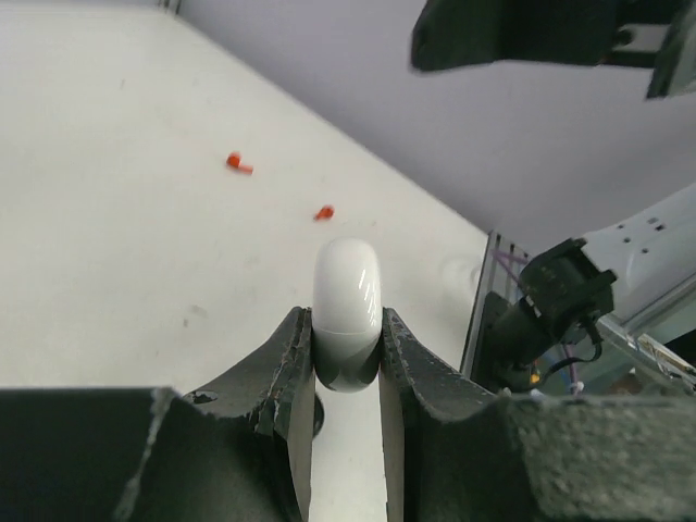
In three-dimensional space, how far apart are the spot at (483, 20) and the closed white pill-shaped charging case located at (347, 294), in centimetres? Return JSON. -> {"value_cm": 11.9}
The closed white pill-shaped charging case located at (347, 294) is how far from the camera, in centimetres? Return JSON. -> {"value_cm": 12.1}
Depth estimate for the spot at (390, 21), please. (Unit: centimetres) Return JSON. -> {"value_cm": 67.4}
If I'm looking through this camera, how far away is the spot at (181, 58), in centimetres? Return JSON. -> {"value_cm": 64.6}
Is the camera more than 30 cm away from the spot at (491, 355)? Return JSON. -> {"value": true}
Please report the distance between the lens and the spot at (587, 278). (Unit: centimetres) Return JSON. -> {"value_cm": 41.4}
